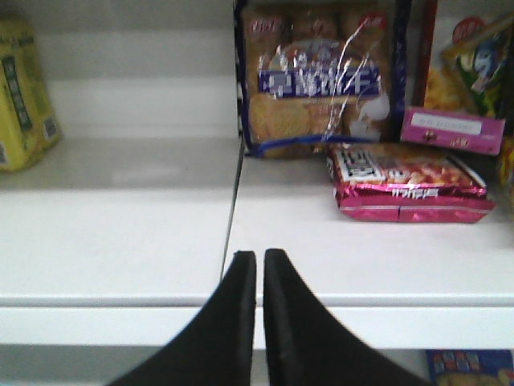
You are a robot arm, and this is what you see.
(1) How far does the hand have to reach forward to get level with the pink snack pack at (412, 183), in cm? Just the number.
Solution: 19.8
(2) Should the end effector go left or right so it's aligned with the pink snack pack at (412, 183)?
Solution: right
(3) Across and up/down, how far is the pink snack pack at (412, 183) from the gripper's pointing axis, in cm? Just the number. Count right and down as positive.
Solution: 13.0, 4.7
